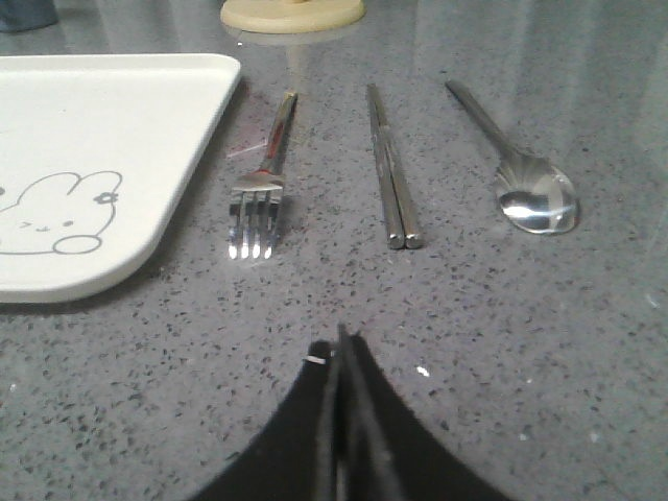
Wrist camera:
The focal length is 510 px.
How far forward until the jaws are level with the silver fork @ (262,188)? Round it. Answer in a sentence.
In the gripper's forward direction, the gap from the tips to the silver fork @ (262,188) measures 13 cm.
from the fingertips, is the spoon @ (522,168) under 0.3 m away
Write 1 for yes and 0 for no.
1
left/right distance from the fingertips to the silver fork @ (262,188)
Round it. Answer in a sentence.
Seen from the wrist camera, the silver fork @ (262,188) is offset from the fingertips by 3 cm left.
